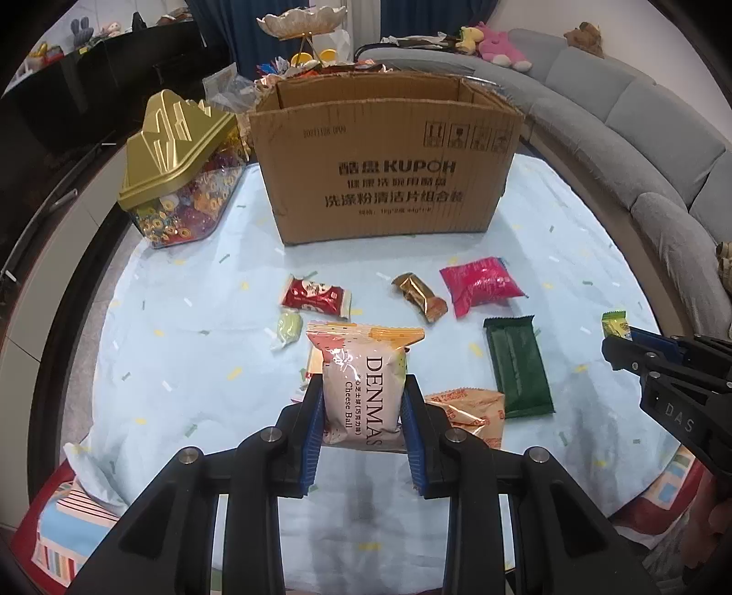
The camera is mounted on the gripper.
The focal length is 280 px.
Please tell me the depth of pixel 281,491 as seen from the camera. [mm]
Maybe 61 millimetres.
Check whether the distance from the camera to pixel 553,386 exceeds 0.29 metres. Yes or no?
no
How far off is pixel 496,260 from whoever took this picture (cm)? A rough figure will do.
Somewhere near 23 centimetres.
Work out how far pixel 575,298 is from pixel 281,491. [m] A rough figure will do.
Straight line: 0.32 metres.
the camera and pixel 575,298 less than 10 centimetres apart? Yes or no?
no
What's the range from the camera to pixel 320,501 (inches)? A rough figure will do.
It's 7 inches away.
